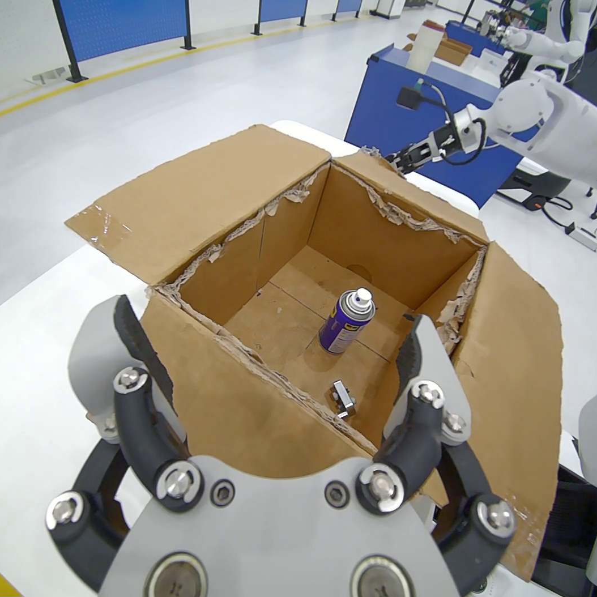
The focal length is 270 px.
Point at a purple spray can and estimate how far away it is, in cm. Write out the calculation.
Location: (346, 327)
Opposite edges: (333, 309), (360, 332)
Apparent size = √((360 − 333)² + (332 − 309)²) = 35 px
Actual size ≈ 4.1 cm
Distance = focal length × actual size ÷ apparent size = 270 × 4.1 ÷ 35 = 31.6 cm
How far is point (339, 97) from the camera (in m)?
2.77
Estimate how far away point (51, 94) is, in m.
2.03
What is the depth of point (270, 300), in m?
0.41
